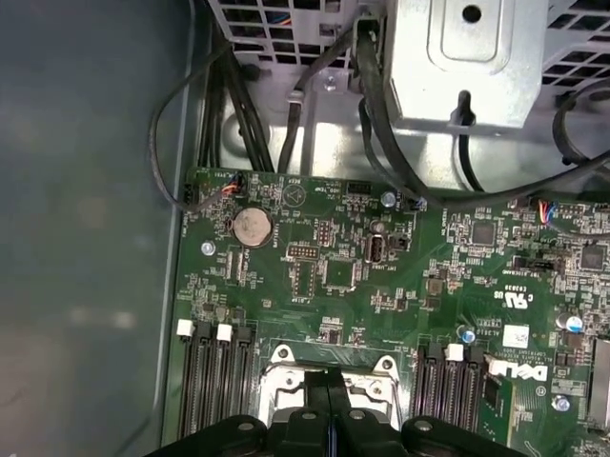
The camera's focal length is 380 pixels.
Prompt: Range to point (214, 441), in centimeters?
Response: ~9cm

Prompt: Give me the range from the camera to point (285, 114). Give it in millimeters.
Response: ~223mm

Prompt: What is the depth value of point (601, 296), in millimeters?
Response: ~197mm

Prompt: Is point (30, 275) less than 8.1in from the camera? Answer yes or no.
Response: yes

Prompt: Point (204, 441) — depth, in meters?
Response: ~0.09m

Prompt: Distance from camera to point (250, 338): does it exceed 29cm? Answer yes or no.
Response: no

